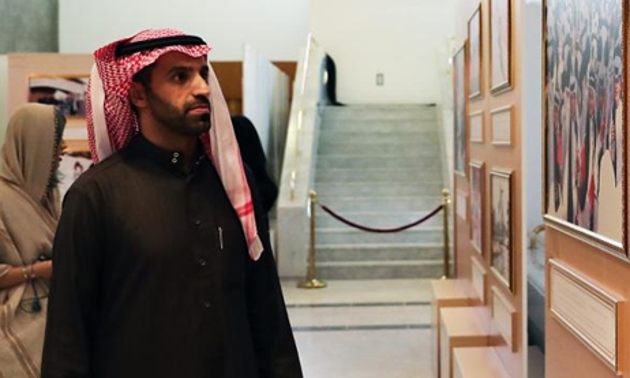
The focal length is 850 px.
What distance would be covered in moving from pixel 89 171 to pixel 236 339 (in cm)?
55

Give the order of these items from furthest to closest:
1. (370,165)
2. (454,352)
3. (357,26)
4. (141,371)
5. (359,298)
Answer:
(357,26) → (370,165) → (359,298) → (454,352) → (141,371)

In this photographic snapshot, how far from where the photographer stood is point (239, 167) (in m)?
2.18

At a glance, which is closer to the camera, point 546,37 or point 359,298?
point 546,37

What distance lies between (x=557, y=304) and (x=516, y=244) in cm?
74

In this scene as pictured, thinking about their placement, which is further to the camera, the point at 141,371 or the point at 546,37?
the point at 546,37

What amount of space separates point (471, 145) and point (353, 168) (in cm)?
936

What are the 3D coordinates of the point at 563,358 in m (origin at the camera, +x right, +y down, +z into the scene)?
(0.85, 0.58, 2.82)

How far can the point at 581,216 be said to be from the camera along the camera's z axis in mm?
2499

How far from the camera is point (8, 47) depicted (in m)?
16.5

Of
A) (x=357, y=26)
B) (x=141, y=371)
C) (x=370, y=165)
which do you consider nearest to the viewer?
(x=141, y=371)

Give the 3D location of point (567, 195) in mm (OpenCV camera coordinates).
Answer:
(818, 22, 2687)

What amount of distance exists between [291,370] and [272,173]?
1302 cm

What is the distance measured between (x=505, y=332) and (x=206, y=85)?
228 cm

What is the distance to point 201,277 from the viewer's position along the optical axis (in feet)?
6.80

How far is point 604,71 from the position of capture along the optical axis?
223 centimetres

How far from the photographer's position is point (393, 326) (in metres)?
8.26

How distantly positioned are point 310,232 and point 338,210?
182cm

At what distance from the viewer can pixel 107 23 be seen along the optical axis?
19840 mm

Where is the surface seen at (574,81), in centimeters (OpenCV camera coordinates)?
(80, -33, 256)

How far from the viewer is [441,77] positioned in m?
16.5

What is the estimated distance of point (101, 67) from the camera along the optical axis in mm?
2239

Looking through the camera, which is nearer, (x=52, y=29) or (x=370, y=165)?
(x=370, y=165)
